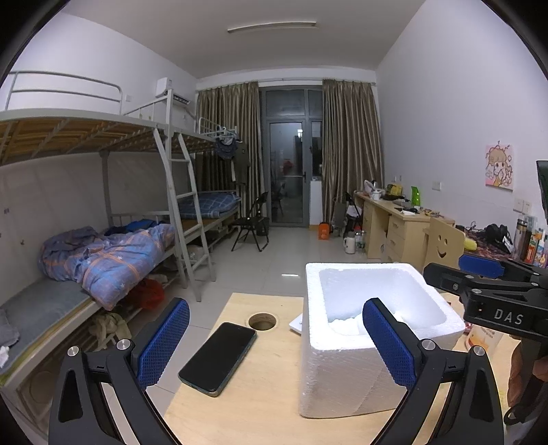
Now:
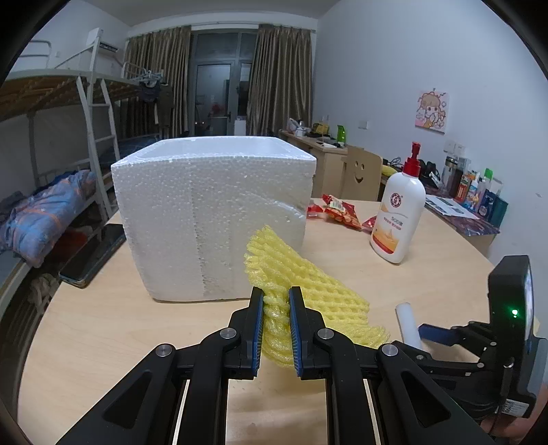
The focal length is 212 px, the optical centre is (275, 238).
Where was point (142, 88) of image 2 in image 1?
[218, 145]
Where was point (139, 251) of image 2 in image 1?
[315, 396]
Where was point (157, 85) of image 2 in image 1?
[233, 142]
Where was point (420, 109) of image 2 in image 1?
[489, 165]
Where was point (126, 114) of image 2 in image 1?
[201, 167]
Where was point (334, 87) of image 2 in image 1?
[403, 145]
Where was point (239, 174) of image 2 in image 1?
hidden
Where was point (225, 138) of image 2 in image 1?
[371, 269]
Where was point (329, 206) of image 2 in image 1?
hidden
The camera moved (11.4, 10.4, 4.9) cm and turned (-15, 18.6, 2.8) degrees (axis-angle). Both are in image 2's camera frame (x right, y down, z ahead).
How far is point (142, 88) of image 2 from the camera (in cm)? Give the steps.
In image 1: (218, 145)
Lens distortion: too large to triangulate
Depth ≈ 167.2 cm
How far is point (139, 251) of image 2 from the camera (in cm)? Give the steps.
In image 1: (315, 396)
Lens distortion: too large to triangulate
Depth ≈ 17.1 cm
